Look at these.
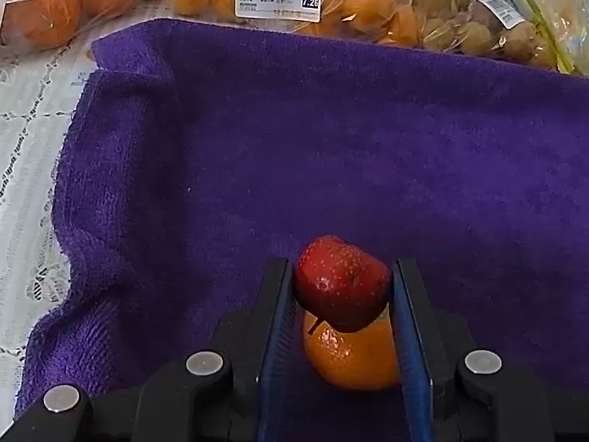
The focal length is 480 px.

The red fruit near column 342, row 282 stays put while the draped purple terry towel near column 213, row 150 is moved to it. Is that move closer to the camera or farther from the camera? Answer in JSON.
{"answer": "closer"}
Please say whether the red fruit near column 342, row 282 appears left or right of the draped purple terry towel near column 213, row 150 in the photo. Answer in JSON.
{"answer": "right"}
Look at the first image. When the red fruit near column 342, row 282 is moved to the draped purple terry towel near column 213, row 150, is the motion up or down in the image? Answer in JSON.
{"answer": "up"}
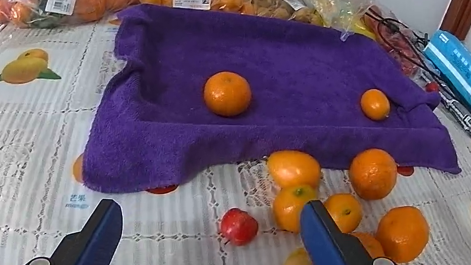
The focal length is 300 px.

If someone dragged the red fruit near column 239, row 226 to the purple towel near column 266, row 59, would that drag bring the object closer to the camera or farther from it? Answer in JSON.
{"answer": "farther"}
